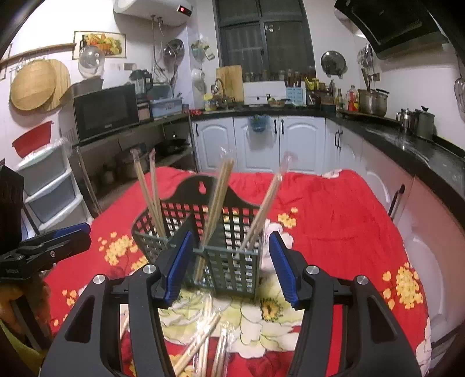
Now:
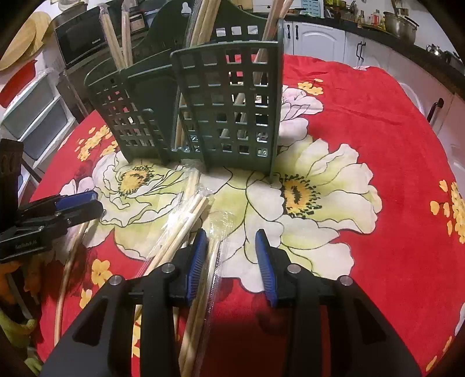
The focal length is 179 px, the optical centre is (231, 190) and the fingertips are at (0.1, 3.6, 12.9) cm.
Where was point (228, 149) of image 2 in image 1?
[229, 285]
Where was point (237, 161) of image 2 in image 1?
[235, 292]
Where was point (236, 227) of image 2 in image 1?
[235, 328]
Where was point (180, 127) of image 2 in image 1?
[199, 269]
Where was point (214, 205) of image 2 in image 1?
[223, 317]
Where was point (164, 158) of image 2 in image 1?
[187, 285]
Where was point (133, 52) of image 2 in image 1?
[161, 205]
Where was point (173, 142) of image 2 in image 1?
[194, 277]
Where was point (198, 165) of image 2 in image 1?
[211, 293]
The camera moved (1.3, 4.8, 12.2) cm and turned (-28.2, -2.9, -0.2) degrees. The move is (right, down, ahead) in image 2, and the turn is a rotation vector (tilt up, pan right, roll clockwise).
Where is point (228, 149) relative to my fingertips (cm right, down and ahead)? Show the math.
In image 1: (229, 285)
Lens distortion: too large to triangulate
Depth by eye: about 14.4 cm
Right of the camera = (x - centre x) * depth / focal length = (228 - 231) * 14.4 / 179 = -0.2 cm
Down from the camera = (y - centre y) * depth / focal length = (149 - 190) * 14.4 / 179 = -3.3 cm
From the fingertips = (right, down, depth) - fingertips = (-0.2, -3.3, 14.4) - (0.1, 3.6, 12.9) = (-0.3, -6.9, 1.5) cm
Between the fingers? no
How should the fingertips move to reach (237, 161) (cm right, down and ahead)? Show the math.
In image 1: (235, 292)
Lens distortion: too large to triangulate
Depth by eye: about 14.8 cm
Right of the camera = (x - centre x) * depth / focal length = (237 - 231) * 14.8 / 179 = 0.5 cm
Down from the camera = (y - centre y) * depth / focal length = (161 - 190) * 14.8 / 179 = -2.4 cm
From the fingertips = (right, down, depth) - fingertips = (0.5, -2.4, 14.8) - (0.1, 3.6, 12.9) = (0.4, -6.0, 1.9) cm
Between the fingers? no
